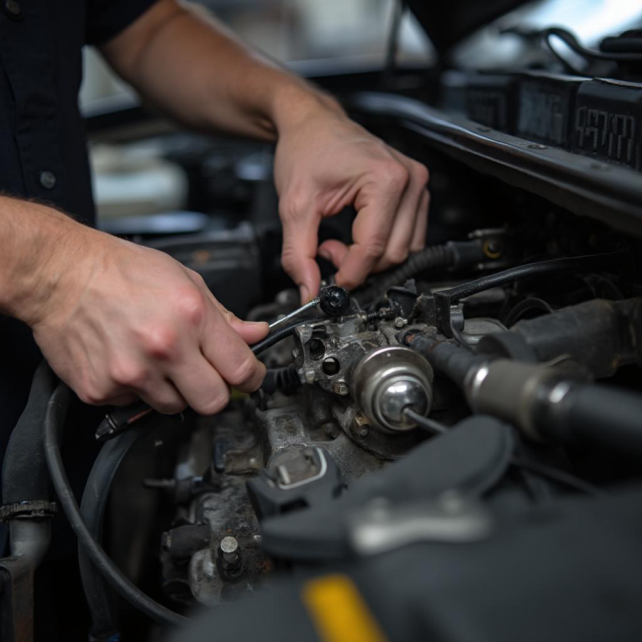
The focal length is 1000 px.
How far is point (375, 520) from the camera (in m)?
0.54
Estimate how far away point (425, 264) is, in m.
0.93
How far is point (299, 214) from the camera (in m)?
0.97
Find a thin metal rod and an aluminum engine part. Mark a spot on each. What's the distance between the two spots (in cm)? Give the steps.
Thin metal rod: at (294, 313), depth ≈ 83.7 cm
Aluminum engine part: at (393, 386), depth ≈ 71.0 cm
Gap in the image plane ≈ 9.0 cm
Depth gap = 83.7 − 71.0 = 12.7 cm
Distance = √(gap in the image plane² + depth gap²) = √(9.0² + 12.7²) = 15.6 cm
